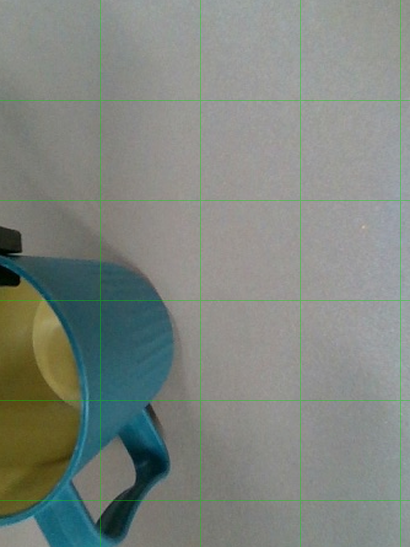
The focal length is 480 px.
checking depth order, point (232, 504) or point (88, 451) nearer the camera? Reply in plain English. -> Point (88, 451) is closer to the camera.
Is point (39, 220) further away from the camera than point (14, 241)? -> Yep.
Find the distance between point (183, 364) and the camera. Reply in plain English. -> I'd say 22.2 centimeters.
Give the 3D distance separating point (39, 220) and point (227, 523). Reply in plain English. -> The distance is about 17.5 centimeters.
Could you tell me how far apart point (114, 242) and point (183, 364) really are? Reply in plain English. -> The distance is about 6.8 centimeters.
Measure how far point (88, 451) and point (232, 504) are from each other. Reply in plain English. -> Approximately 11.0 centimeters.
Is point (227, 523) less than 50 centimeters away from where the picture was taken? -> Yep.
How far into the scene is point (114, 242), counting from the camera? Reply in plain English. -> Somewhere near 23.2 centimeters.
